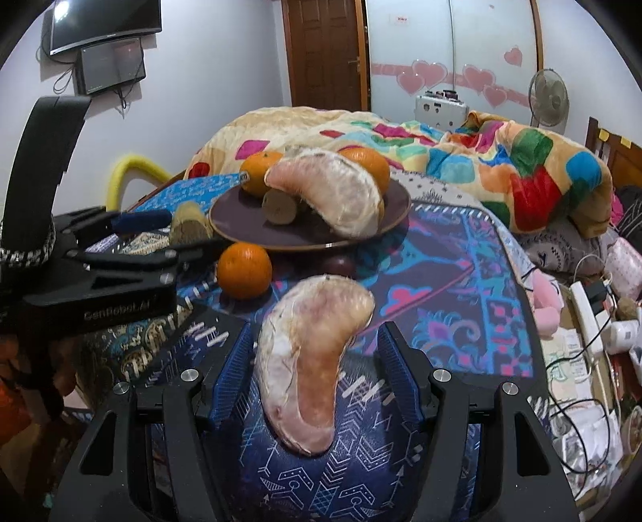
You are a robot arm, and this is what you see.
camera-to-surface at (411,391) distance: 7.1 cm
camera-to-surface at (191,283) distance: 17.7 cm
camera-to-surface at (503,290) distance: 14.3 cm
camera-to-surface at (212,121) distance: 152.1 cm
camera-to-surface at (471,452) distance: 7.2 cm
